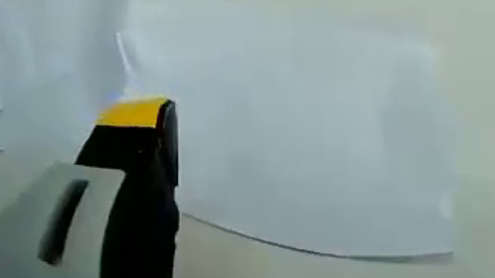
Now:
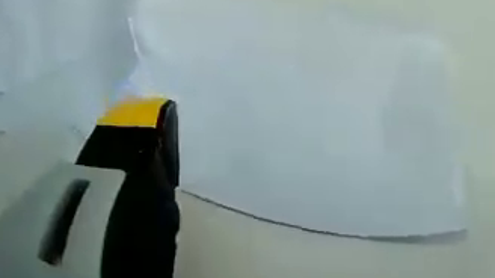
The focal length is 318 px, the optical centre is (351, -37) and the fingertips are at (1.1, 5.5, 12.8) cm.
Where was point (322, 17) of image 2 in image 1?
[314, 22]
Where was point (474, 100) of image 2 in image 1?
[469, 105]
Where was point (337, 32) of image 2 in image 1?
[329, 38]
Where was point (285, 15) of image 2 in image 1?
[278, 21]
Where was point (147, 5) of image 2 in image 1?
[140, 14]
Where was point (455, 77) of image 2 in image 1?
[450, 80]
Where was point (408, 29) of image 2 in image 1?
[401, 32]
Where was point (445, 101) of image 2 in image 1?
[439, 108]
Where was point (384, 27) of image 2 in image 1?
[377, 31]
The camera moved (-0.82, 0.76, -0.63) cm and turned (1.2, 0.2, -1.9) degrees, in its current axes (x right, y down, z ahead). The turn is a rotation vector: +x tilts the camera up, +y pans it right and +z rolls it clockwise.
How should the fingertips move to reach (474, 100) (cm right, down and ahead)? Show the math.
Same point in image 1: (469, 105)
Lens distortion: too large to triangulate
Depth by eye: about 17.2 cm
Right of the camera: about 7.6 cm
Down from the camera: about 8.4 cm
Offset = (right, down, depth) - fingertips = (7.6, 8.4, 17.2) - (1.1, 5.5, 12.8) = (6.5, 2.9, 4.4) cm
Would the fingertips close on that exact spot? no
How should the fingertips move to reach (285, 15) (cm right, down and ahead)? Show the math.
Same point in image 1: (278, 21)
Lens distortion: too large to triangulate
Depth by eye: about 28.0 cm
Right of the camera: about -5.9 cm
Down from the camera: about 4.7 cm
Offset = (right, down, depth) - fingertips = (-5.9, 4.7, 28.0) - (1.1, 5.5, 12.8) = (-7.0, -0.8, 15.2) cm
Would the fingertips close on that exact spot? no
